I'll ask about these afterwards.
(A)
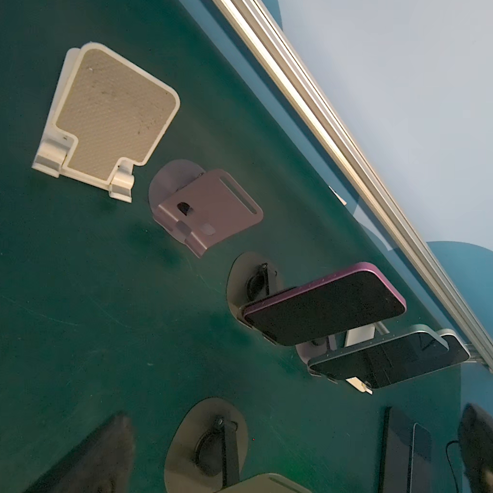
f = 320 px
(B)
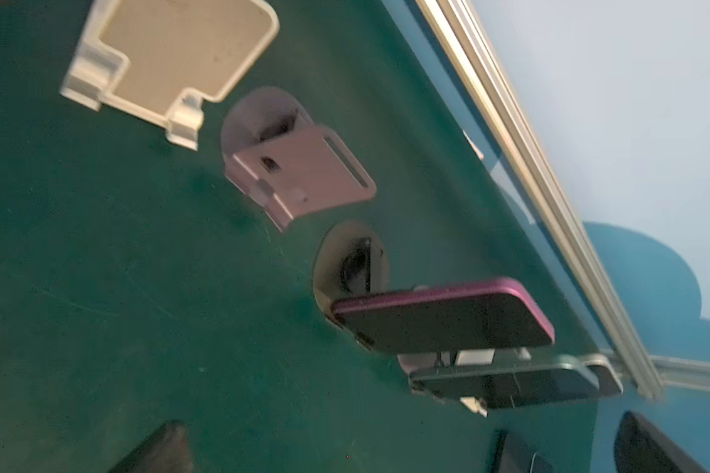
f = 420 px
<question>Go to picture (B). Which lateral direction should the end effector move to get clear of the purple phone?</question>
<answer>Left.</answer>
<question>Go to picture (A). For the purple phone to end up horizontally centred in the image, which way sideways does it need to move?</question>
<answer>Left.</answer>
